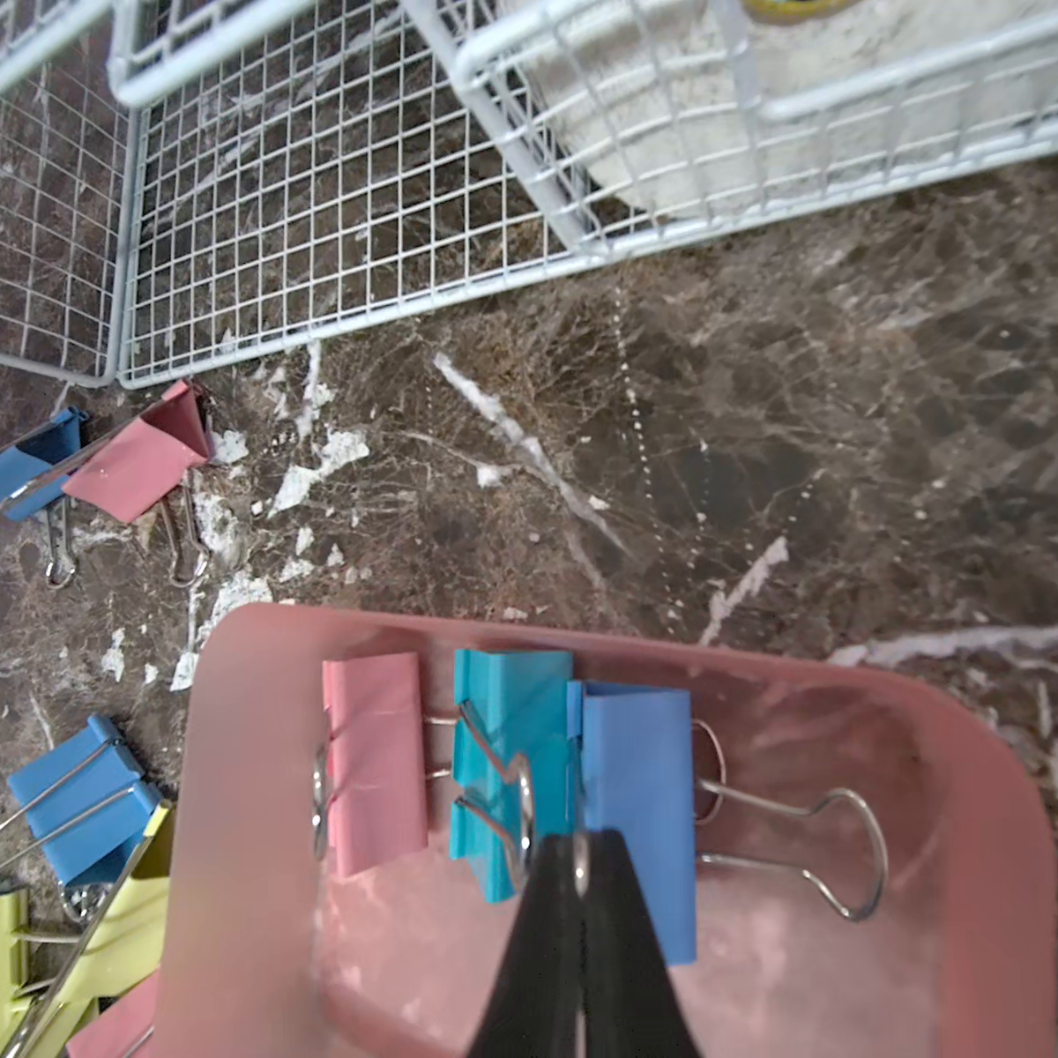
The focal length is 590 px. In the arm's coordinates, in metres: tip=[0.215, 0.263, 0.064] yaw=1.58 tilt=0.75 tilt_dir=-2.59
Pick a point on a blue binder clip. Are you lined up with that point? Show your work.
Blue binder clip: at (639, 778)
Spot straight below the gripper: (642, 812)
Error right in the image: about -0.001 m
Error up in the image: about 0.006 m
Image right, in the arm's axes = (cos(yaw), sin(yaw)) = (cos(1.58), sin(1.58)) = (-0.009, 1.000)
Image up, in the arm's axes = (-sin(yaw), cos(yaw)) = (-1.000, -0.009)
Move = error right * image right + error up * image up = -0.001 * (-0.009, 1.000) + 0.006 * (-1.000, -0.009) = (-0.006, -0.001) m
Target = tip + move = (0.215, 0.263) + (-0.006, -0.001) = (0.209, 0.262) m
Distance to move = sqrt((-0.006)^2 + (-0.001)^2) = 0.006 m
Lined up (within 0.02 m)? 0.006 < 0.02, so yes
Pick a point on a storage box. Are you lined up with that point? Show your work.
Storage box: at (246, 734)
Spot straight below the gripper: (642, 812)
Error right in the image: about -0.115 m
Error up in the image: about 0.007 m
Image right, in the arm's axes = (cos(yaw), sin(yaw)) = (cos(1.58), sin(1.58)) = (-0.009, 1.000)
Image up, in the arm's axes = (-sin(yaw), cos(yaw)) = (-1.000, -0.009)
Move = error right * image right + error up * image up = -0.115 * (-0.009, 1.000) + 0.007 * (-1.000, -0.009) = (-0.006, -0.115) m
Target = tip + move = (0.215, 0.263) + (-0.006, -0.115) = (0.209, 0.148) m
Distance to move = sqrt((-0.006)^2 + (-0.115)^2) = 0.115 m
Lined up (within 0.02 m)? 0.115 >= 0.02, so no
